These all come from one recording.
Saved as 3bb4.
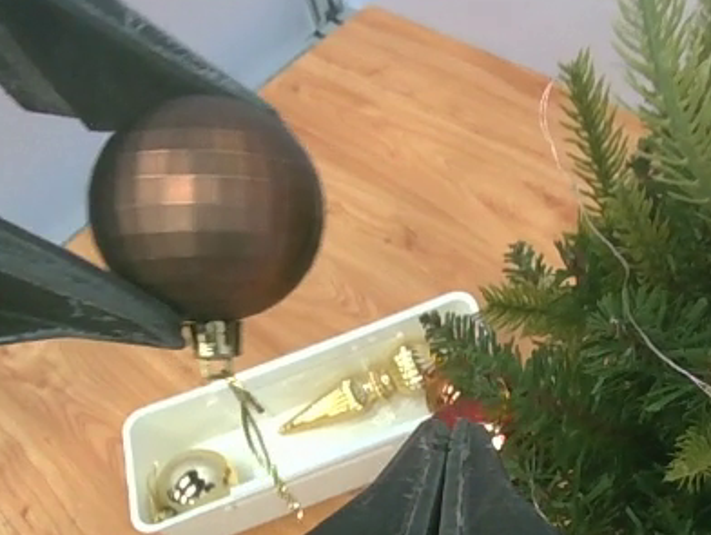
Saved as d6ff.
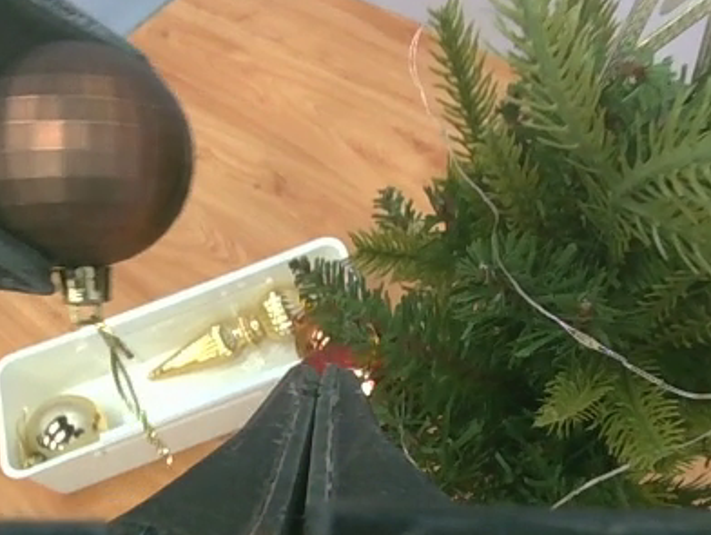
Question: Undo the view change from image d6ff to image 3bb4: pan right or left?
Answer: Right.

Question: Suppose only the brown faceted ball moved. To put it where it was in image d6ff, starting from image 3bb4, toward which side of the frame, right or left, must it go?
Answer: Left.

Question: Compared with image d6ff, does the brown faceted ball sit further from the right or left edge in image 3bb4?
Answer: Left.

